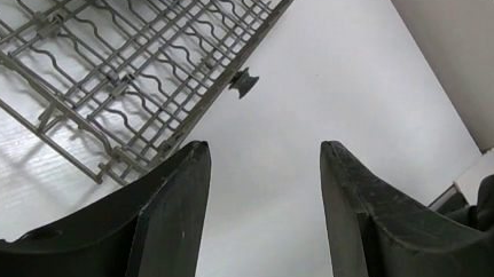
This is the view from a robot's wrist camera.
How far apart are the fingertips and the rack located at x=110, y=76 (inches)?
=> 13 inches
